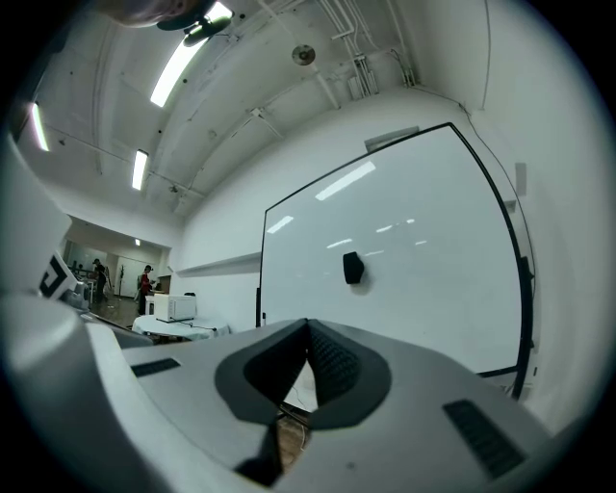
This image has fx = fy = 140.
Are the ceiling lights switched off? No, they're on.
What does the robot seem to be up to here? It seems to be getting ready to wipe the whiteboard or to grab the dark eraser-like object on it.
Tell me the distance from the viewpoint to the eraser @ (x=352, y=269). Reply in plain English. I'd estimate 0.49m.
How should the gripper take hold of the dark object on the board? Grip its sides gently, without scraping the board.
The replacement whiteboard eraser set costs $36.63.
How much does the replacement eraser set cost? $36.63
